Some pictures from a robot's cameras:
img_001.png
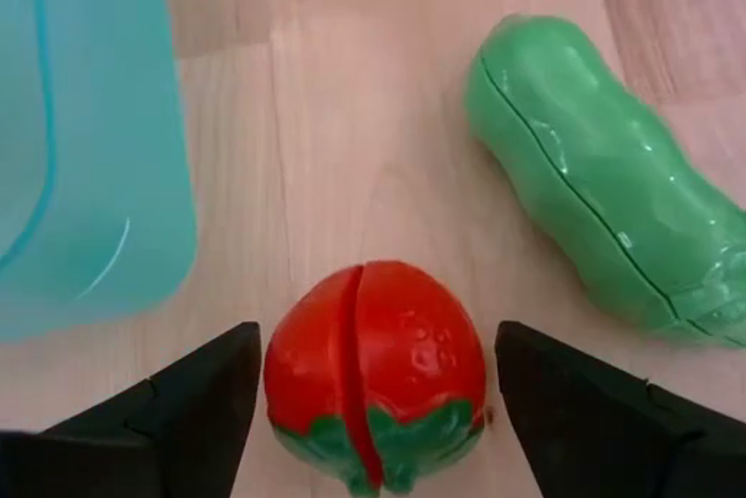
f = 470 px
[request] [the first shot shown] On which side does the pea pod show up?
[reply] Right.
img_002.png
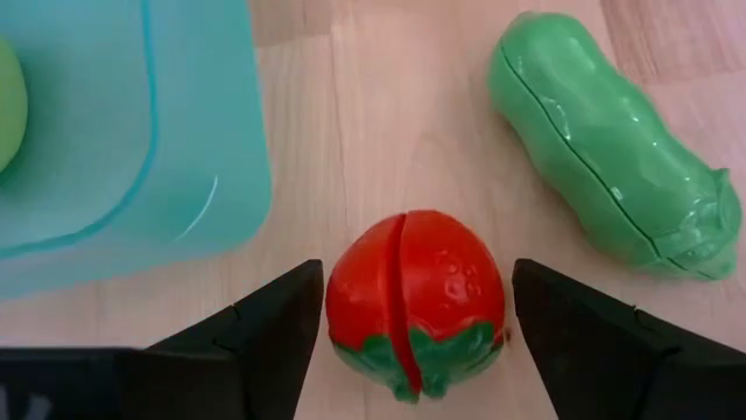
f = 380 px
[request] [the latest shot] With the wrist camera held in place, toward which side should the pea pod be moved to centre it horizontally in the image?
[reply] Left.
